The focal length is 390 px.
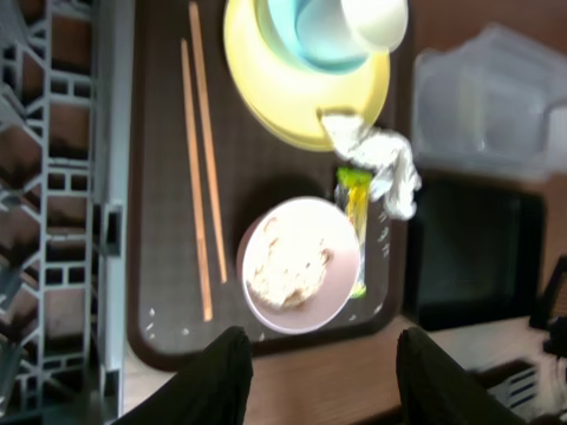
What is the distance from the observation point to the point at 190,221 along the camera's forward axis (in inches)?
13.43

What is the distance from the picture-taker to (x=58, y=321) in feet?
0.958

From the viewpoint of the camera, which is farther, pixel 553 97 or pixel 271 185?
pixel 553 97

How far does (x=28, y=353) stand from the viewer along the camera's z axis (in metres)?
0.286

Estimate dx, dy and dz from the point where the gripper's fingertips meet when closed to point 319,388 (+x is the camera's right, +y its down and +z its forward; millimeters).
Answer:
(31, 157, 317)

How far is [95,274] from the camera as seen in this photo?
0.968 ft

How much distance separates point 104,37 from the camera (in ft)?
0.782

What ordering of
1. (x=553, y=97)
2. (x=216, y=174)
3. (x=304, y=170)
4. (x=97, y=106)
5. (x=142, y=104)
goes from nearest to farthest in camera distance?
(x=97, y=106)
(x=142, y=104)
(x=216, y=174)
(x=304, y=170)
(x=553, y=97)

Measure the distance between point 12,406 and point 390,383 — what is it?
0.373 meters

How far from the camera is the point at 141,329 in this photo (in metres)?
0.326

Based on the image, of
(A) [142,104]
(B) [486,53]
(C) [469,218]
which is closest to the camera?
(A) [142,104]

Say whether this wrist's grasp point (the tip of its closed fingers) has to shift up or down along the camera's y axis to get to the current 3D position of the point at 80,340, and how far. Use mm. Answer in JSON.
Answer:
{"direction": "down", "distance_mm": 62}

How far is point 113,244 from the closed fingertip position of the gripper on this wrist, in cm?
16.9

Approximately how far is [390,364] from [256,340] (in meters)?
0.187

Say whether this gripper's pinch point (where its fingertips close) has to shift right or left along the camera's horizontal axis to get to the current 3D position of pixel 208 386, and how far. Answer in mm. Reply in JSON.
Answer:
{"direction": "left", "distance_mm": 21}

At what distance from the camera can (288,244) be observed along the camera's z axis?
14.81 inches

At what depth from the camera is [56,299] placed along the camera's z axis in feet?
0.953

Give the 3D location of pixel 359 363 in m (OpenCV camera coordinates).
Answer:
(0.089, 0.174, 0.436)

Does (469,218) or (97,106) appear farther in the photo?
(469,218)

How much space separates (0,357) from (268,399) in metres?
0.227

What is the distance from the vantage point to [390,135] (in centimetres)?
39.6

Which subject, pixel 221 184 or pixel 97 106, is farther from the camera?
pixel 221 184

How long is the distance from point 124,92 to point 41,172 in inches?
4.07

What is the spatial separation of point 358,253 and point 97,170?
0.799 ft

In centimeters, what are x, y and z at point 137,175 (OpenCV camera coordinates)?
(-11.6, -3.0, 31.9)

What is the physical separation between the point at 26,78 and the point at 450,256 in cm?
48.1

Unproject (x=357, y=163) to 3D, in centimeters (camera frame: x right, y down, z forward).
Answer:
(8.2, -5.4, 41.5)
